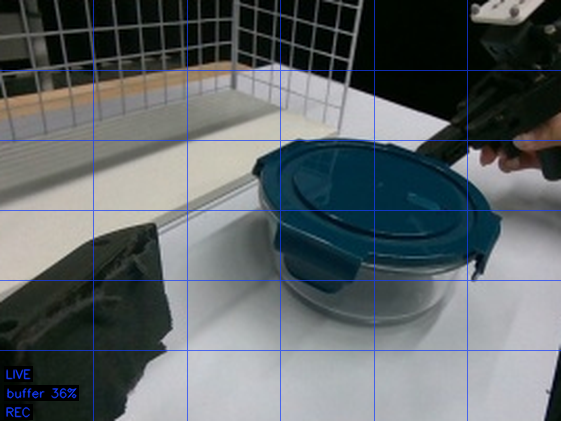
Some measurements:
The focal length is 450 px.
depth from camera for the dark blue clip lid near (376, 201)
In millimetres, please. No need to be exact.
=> The distance from the camera to the dark blue clip lid near (376, 201) is 266 millimetres.
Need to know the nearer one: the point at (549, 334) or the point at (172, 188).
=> Comparing the point at (549, 334) and the point at (172, 188), the smaller distance from the camera belongs to the point at (549, 334).
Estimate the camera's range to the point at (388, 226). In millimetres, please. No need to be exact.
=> The point at (388, 226) is at a depth of 243 millimetres.
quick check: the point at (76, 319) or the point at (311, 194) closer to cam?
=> In the comparison between the point at (76, 319) and the point at (311, 194), the closer to the camera is the point at (76, 319).
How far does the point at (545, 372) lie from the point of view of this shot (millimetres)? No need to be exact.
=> Judging by eye, the point at (545, 372) is 250 millimetres from the camera.
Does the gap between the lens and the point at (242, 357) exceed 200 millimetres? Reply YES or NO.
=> YES.
